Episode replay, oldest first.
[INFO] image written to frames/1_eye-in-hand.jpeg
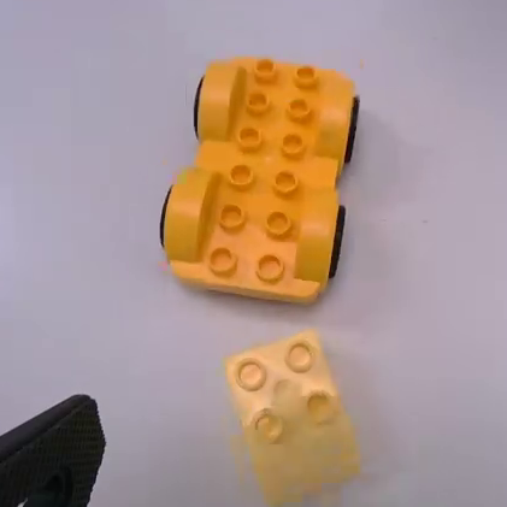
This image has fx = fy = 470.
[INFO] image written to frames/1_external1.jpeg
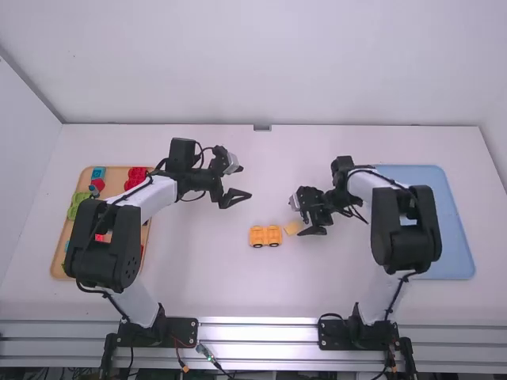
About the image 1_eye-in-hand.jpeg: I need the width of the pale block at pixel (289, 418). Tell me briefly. The breadth of the pale block at pixel (289, 418) is about 0.032 m.
